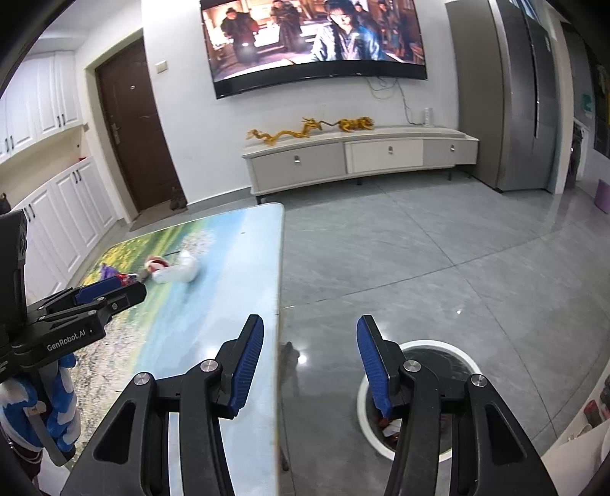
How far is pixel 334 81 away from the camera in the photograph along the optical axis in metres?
1.296

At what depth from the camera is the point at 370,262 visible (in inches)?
39.44

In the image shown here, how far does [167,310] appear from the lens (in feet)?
0.988

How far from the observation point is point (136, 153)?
1823 millimetres

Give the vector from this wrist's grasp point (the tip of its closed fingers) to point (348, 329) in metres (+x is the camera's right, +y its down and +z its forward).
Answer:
(0.127, 0.193, 0.630)

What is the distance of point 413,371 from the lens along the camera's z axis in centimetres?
7.2

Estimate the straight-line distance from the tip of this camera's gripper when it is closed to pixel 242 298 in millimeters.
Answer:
195

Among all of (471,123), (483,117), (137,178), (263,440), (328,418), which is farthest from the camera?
(137,178)

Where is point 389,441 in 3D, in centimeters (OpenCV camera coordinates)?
(17.5, 39.8, 38.3)

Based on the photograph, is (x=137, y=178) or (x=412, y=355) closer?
(x=412, y=355)

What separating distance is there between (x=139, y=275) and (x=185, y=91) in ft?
5.117

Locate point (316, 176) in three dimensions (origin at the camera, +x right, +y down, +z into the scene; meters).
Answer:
(0.043, -0.544, 1.463)

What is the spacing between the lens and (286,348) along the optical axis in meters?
0.737

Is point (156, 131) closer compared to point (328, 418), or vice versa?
point (328, 418)

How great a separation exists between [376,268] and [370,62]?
1.435 metres

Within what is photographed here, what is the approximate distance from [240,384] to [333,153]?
149.8 centimetres

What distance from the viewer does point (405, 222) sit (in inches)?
47.30

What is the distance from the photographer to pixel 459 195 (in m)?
1.374

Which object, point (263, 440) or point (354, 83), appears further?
point (354, 83)

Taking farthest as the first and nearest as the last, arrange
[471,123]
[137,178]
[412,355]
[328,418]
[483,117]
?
1. [137,178]
2. [471,123]
3. [483,117]
4. [328,418]
5. [412,355]

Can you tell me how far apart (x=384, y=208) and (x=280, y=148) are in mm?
731

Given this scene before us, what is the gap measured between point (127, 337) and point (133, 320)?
0.034m

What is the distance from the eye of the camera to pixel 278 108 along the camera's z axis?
1.378 m

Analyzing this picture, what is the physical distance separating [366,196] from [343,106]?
701 millimetres

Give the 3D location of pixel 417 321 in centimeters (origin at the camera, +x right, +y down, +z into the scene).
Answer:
(36.8, 20.9, 72.8)

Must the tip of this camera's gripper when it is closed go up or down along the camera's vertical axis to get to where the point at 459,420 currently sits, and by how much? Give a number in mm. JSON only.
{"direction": "down", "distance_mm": 20}

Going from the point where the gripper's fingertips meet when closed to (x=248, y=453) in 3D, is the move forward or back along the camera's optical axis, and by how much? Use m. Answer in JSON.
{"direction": "forward", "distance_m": 0.021}
